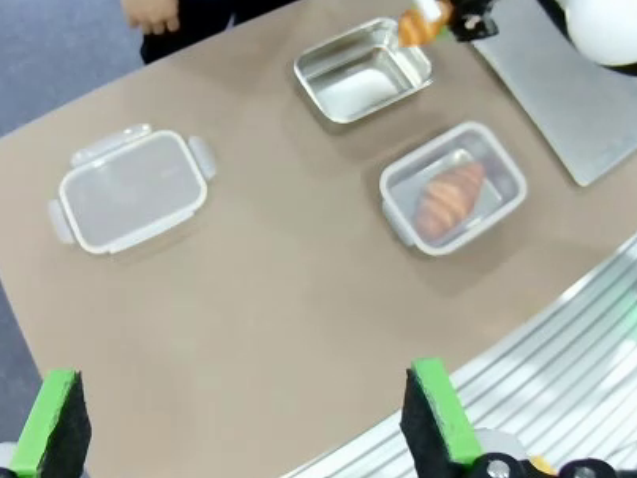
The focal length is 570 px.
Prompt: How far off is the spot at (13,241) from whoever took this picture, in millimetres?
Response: 701 millimetres

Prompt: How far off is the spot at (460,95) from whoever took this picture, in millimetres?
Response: 857 millimetres

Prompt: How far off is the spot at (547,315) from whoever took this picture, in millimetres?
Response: 914 millimetres

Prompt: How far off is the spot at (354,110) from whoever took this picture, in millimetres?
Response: 826 millimetres

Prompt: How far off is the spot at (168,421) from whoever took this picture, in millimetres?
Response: 664 millimetres

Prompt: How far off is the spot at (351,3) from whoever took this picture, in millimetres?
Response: 886 millimetres

